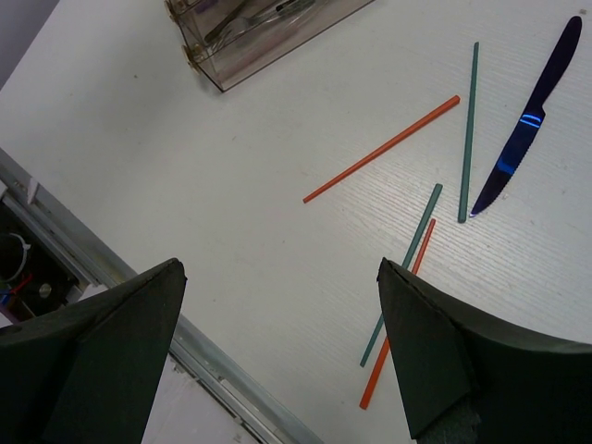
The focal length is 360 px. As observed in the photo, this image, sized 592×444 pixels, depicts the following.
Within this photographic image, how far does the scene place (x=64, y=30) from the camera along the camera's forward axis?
1.912 feet

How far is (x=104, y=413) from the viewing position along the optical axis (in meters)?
0.088

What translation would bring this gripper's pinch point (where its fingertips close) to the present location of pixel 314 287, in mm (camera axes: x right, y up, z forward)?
(24, -44, 221)

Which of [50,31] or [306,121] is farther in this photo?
[50,31]

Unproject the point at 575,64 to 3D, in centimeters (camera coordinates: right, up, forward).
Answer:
(26.2, 15.3, 33.5)

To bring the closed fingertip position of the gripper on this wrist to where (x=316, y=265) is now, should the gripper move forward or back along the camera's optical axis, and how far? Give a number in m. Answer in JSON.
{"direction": "forward", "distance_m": 0.225}

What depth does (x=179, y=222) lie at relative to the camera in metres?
0.438

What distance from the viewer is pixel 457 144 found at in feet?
1.163

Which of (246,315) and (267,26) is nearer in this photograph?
(246,315)

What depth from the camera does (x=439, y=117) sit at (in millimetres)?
365

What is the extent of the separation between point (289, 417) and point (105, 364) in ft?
1.011

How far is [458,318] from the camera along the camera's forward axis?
0.087 m

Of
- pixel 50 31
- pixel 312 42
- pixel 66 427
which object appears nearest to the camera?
pixel 66 427

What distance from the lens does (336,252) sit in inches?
14.58

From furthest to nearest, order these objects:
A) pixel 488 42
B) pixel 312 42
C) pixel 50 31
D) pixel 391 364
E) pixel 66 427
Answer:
pixel 50 31
pixel 312 42
pixel 488 42
pixel 391 364
pixel 66 427

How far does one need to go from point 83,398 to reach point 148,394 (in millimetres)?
38

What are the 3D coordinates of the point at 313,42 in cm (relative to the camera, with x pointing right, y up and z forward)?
(2.0, 22.2, 43.0)

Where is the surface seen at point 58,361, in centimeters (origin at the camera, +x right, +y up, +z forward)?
(-4.7, -2.6, 7.1)

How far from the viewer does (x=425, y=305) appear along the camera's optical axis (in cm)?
9.8

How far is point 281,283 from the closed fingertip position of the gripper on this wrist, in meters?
0.237

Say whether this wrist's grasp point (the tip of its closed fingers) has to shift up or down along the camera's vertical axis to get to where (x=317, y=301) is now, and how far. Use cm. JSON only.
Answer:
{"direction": "down", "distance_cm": 5.8}

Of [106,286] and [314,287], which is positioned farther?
[106,286]

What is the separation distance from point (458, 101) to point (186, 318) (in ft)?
1.219

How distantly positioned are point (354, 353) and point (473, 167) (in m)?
0.211

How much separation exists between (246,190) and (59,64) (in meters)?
0.415

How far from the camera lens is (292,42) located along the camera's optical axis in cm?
43.7

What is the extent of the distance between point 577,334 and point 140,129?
1.744ft
